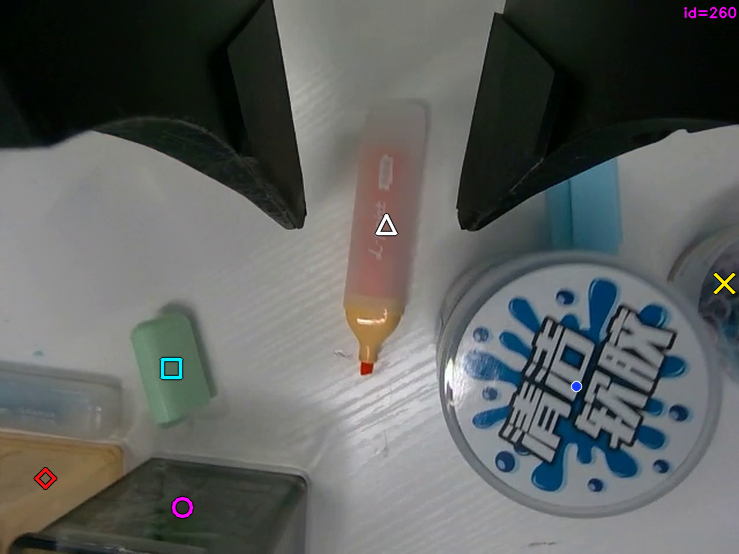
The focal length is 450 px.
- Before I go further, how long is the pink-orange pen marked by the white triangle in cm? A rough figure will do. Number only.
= 11
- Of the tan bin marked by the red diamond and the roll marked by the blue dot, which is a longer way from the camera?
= tan bin
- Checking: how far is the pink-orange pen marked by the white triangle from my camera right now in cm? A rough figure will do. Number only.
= 17
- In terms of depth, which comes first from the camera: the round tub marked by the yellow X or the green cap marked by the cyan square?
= round tub
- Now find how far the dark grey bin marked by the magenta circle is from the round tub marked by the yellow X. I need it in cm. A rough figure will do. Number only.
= 19
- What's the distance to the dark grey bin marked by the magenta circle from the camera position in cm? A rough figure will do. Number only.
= 16
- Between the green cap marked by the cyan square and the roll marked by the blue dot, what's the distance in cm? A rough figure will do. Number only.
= 15
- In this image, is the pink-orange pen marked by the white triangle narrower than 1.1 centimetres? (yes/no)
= No
